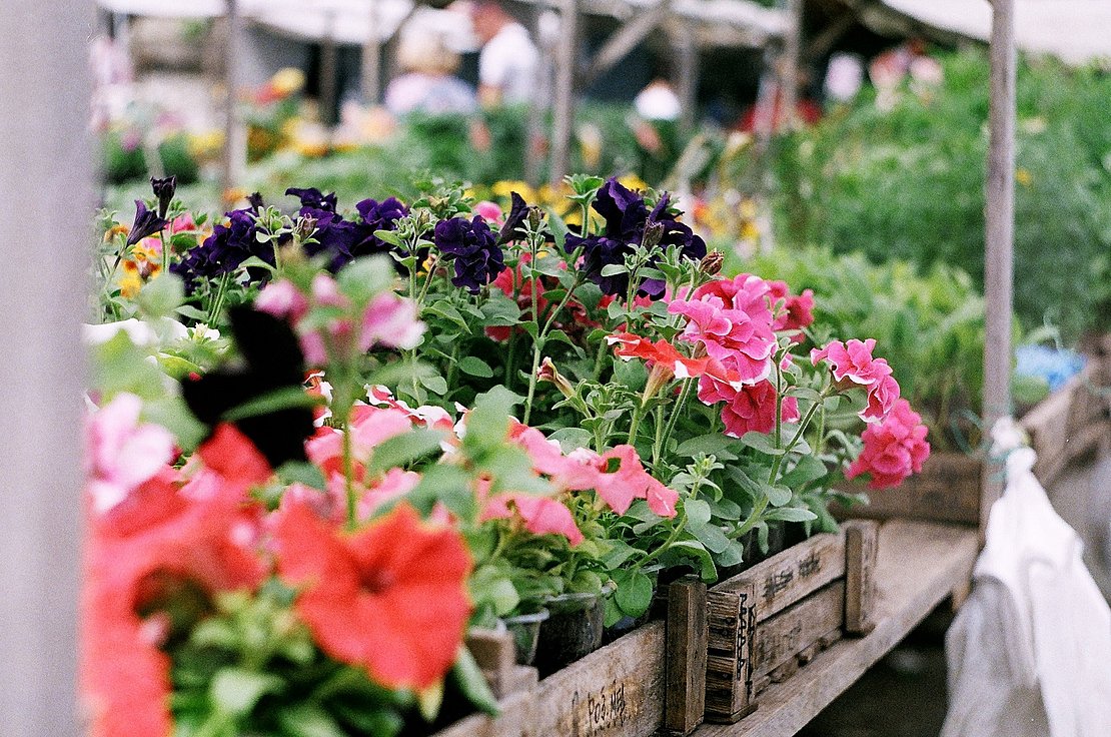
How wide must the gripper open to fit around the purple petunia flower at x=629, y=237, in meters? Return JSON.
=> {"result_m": 0.09}
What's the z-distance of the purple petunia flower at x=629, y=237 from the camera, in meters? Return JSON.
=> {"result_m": 1.48}
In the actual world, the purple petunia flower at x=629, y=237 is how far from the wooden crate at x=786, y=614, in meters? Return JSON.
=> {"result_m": 0.35}
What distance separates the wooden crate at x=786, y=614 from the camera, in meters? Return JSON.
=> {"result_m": 1.52}
